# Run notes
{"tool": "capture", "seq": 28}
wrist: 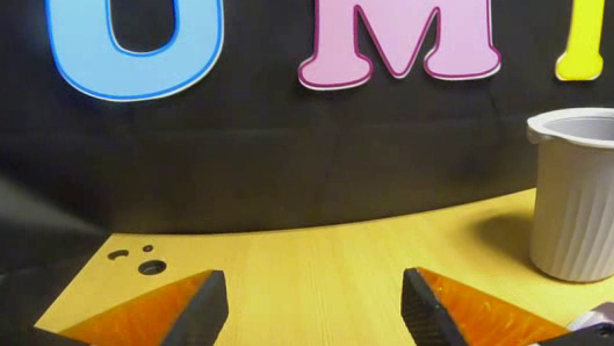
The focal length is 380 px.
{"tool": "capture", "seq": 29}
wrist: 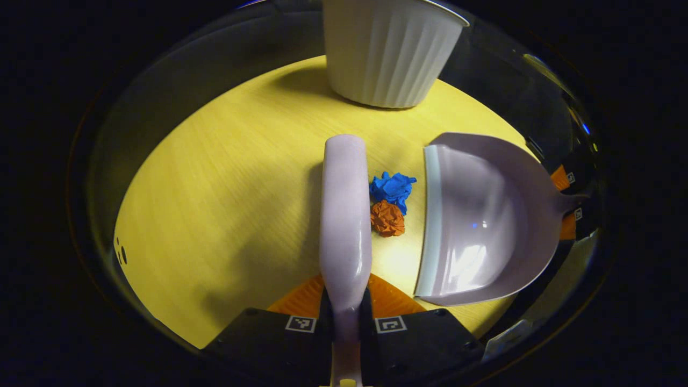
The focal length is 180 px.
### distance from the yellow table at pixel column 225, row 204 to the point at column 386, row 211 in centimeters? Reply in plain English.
The estimated distance from the point at column 386, row 211 to the yellow table at pixel column 225, row 204 is 16.4 cm.

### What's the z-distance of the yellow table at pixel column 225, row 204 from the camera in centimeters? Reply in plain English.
The yellow table at pixel column 225, row 204 has a depth from the camera of 15.3 cm.

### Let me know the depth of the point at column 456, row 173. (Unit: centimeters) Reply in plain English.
The picture puts the point at column 456, row 173 at a depth of 18.2 cm.

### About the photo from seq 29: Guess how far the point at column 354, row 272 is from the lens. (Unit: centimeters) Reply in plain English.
The distance from the camera to the point at column 354, row 272 is 9.5 cm.

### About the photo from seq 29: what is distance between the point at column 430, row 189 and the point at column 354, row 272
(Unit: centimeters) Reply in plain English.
The direct distance between the point at column 430, row 189 and the point at column 354, row 272 works out to 13.4 cm.

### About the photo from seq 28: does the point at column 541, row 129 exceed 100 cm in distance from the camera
No

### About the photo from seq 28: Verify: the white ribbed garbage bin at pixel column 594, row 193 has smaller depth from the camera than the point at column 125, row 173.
Yes

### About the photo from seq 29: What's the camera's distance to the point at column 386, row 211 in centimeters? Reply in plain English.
The depth of the point at column 386, row 211 is 14.6 cm.

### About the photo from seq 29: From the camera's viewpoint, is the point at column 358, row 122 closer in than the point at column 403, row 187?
No

